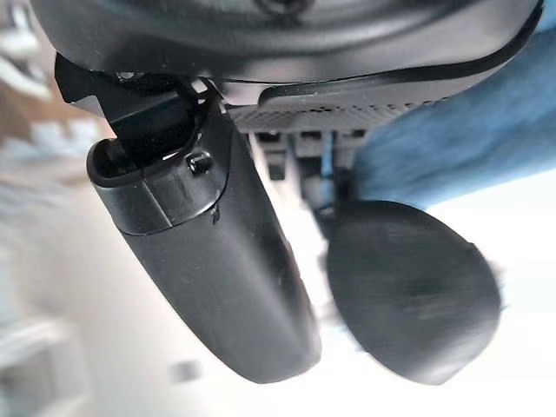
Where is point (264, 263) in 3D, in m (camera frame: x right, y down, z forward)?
(-0.004, 0.013, 0.071)

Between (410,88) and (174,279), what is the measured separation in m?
0.075

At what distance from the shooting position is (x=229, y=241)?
0.212 feet

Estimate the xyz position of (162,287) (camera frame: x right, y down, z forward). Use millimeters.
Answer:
(-32, 20, 73)

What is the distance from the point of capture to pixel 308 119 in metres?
0.082

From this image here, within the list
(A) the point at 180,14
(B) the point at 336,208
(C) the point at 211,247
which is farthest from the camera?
(B) the point at 336,208

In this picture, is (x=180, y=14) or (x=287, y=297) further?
(x=287, y=297)

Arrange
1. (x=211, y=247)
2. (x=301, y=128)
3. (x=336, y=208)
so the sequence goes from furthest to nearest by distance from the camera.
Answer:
(x=336, y=208) → (x=301, y=128) → (x=211, y=247)

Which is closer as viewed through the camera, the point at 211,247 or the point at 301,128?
the point at 211,247

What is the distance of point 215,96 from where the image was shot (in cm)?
6.2

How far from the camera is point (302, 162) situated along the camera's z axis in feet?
0.461

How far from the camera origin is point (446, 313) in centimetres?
13.7

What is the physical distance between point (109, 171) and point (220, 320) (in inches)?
1.95

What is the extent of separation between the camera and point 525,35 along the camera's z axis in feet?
0.159

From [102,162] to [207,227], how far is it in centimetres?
2.9

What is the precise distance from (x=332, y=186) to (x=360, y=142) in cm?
4.8

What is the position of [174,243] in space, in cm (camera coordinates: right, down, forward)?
(-2.5, 0.7, 6.3)

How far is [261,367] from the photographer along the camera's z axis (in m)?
0.091

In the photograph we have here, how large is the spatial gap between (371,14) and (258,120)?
0.041 meters

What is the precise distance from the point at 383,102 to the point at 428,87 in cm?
1.1

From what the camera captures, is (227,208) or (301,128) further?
(301,128)

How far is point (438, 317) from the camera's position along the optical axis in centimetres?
13.7

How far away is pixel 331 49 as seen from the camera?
0.166 ft
